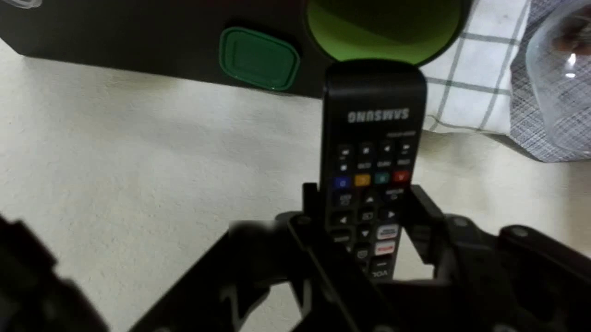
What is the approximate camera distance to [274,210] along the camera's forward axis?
402mm

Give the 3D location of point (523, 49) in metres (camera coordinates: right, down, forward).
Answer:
(0.198, -0.104, 0.297)

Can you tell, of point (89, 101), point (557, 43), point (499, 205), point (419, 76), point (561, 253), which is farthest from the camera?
point (89, 101)

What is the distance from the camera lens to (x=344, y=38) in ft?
0.656

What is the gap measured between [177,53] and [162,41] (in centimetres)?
2.2

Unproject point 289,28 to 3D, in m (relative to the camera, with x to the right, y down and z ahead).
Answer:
(-0.008, -0.142, 0.347)

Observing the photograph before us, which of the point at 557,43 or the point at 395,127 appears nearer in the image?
the point at 395,127

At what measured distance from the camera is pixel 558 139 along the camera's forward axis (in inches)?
14.57

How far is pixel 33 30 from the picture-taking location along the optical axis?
0.433 m

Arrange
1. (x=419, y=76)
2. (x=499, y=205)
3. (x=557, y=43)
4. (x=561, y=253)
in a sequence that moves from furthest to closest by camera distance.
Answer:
(x=499, y=205) → (x=557, y=43) → (x=419, y=76) → (x=561, y=253)

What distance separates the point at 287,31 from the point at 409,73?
0.800 ft

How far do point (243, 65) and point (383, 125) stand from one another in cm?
30.8

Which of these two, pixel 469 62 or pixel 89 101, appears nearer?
pixel 469 62

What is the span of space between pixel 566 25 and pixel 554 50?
0.024 meters

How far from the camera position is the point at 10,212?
1.340 feet

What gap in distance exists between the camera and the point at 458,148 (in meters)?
0.417

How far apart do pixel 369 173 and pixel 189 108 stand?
0.359 metres

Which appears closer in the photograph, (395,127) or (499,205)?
(395,127)

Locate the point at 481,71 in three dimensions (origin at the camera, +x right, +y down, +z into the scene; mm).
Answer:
(149, -78, 276)

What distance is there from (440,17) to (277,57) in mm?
235

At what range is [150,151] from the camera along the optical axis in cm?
43.1

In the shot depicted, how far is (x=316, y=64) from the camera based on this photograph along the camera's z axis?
39.0 centimetres

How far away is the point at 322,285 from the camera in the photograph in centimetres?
8.8
